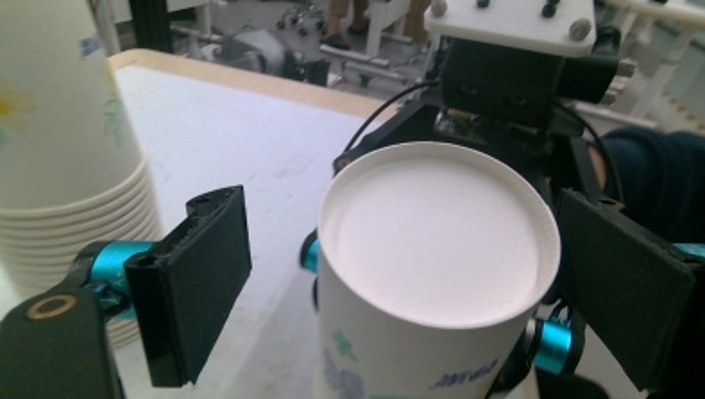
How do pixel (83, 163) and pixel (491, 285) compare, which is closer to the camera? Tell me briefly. Closer: pixel (491, 285)
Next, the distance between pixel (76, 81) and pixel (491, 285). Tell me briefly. I'd say 6.3 inches.
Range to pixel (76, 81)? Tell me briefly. Roughly 5.8 inches from the viewpoint.
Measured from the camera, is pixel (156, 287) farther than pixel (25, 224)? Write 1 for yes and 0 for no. 0
